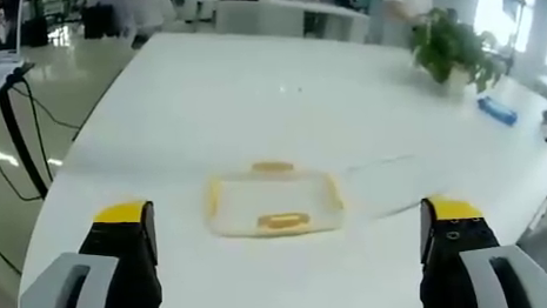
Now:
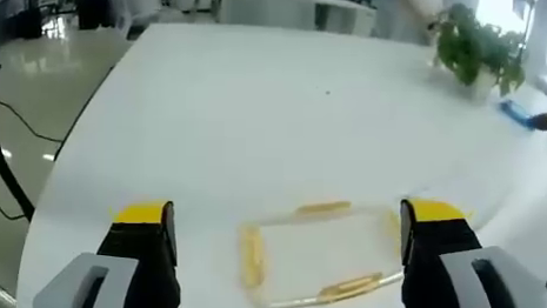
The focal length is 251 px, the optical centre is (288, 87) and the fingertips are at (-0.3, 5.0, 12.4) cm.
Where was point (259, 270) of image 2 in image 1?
[215, 206]
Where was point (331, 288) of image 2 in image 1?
[265, 219]
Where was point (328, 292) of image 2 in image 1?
[264, 223]
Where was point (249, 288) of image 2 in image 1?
[207, 218]
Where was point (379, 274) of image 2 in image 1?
[307, 215]
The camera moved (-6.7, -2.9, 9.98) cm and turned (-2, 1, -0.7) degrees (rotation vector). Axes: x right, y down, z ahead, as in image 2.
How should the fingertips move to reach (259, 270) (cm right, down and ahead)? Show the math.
Match in image 1: (215, 206)
Lens distortion: too large to triangulate
Depth by eye ≈ 18.8 cm
Right of the camera ≈ -2.7 cm
Down from the camera ≈ 17.2 cm
Offset = (right, down, depth) - fingertips = (-2.7, 17.2, 18.8) - (-0.3, 5.0, 12.4) = (-2.4, 12.2, 6.4) cm
Between the fingers? no
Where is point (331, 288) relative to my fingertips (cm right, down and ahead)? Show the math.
Match in image 1: (265, 219)
Lens distortion: too large to triangulate
Depth by eye ≈ 15.7 cm
Right of the camera ≈ 3.6 cm
Down from the camera ≈ 16.8 cm
Offset = (right, down, depth) - fingertips = (3.6, 16.8, 15.7) - (-0.3, 5.0, 12.4) = (3.9, 11.8, 3.3) cm
Between the fingers? no
